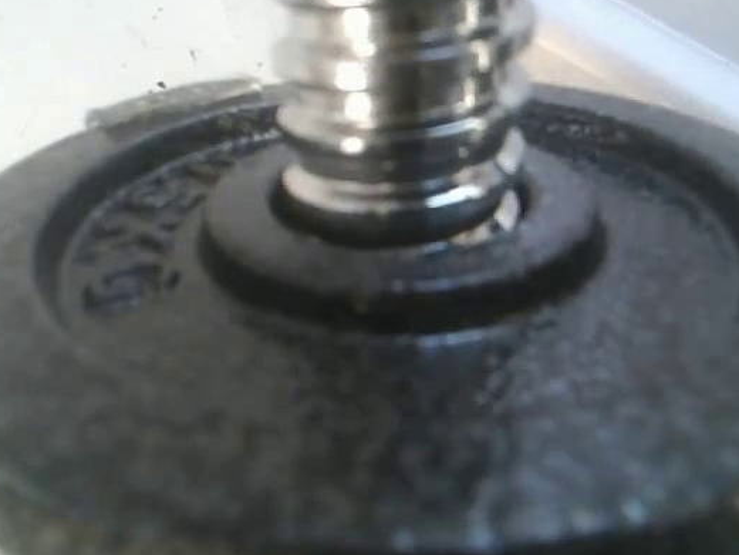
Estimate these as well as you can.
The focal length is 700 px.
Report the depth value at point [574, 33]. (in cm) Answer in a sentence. Point [574, 33] sits 17 centimetres from the camera.
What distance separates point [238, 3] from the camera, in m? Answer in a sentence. From the lens, point [238, 3] is about 0.16 metres away.
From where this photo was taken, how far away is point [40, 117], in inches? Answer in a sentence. The depth of point [40, 117] is 6 inches.
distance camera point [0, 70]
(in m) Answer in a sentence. Point [0, 70] lies at roughly 0.16 metres from the camera.
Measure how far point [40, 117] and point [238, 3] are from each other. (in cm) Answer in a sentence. A straight line from point [40, 117] to point [238, 3] would be 5 centimetres long.
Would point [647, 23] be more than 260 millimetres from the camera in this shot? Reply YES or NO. NO
